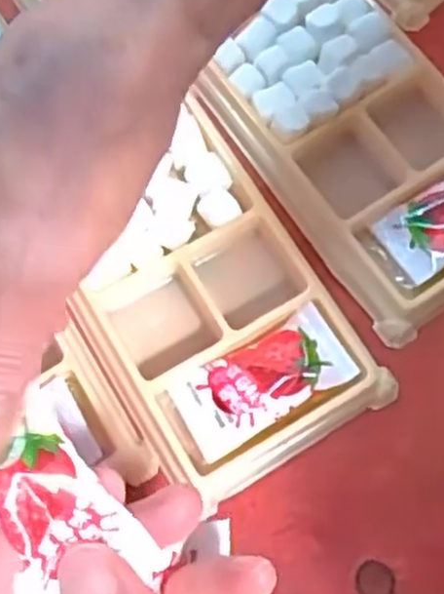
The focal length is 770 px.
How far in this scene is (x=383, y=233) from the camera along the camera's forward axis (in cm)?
26.8

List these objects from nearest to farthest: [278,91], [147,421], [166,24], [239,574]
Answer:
[166,24]
[239,574]
[147,421]
[278,91]

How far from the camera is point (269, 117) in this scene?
0.893 feet

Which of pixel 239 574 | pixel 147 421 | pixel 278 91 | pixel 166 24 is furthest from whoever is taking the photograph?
pixel 278 91

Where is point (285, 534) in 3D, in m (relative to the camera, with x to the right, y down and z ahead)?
(0.019, 0.074, 0.245)

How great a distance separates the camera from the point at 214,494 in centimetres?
24.5

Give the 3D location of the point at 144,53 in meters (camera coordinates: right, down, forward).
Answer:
(-0.015, -0.047, 0.144)

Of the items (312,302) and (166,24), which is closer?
(166,24)

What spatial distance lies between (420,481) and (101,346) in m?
0.110

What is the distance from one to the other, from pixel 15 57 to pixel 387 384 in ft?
0.528

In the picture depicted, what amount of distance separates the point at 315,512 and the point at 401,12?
0.618 feet

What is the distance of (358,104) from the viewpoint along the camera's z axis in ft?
0.898

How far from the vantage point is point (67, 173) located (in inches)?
5.85

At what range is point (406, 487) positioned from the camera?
252mm

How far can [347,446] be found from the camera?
0.254m

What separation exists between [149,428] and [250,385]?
0.116ft

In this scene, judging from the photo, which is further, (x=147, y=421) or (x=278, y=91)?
(x=278, y=91)

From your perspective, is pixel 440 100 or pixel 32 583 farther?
pixel 440 100

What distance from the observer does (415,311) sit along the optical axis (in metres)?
0.258

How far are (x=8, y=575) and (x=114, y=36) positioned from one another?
125mm

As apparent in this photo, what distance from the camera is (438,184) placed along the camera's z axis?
0.269 metres

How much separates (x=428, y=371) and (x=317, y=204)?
0.067 m

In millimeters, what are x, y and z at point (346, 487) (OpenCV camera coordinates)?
(39, 60, 251)
